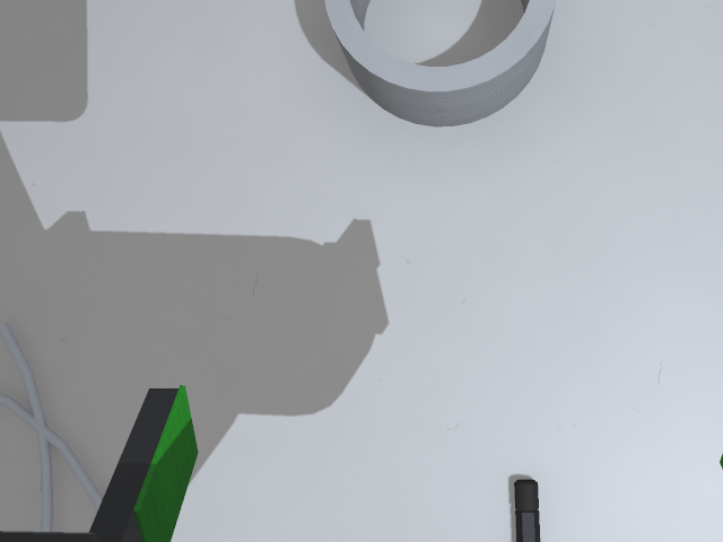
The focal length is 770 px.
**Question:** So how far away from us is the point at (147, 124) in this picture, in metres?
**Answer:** 0.375

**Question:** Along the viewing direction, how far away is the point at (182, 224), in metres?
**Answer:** 0.367

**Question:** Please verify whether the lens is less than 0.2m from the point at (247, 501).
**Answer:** no

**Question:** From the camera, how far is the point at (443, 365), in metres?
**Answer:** 0.342

